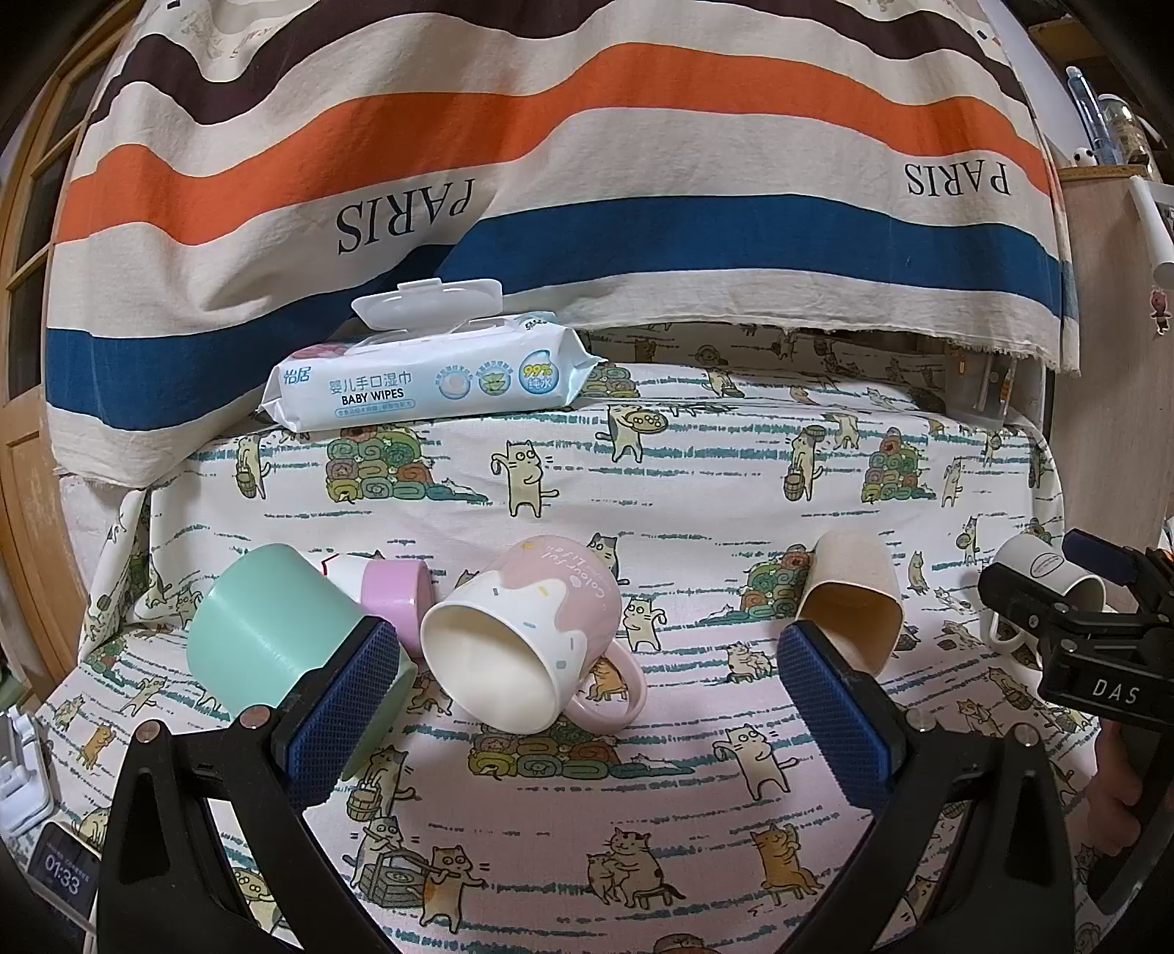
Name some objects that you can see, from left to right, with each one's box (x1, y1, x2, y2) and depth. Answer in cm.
- mint green cup: [186, 544, 417, 779], 14.9 cm
- baby wipes pack: [262, 279, 602, 432], 24.5 cm
- pink and white cup: [302, 553, 434, 663], 24.6 cm
- pink and white cup: [420, 536, 647, 735], 24.5 cm
- beige cup: [797, 529, 903, 677], 24.1 cm

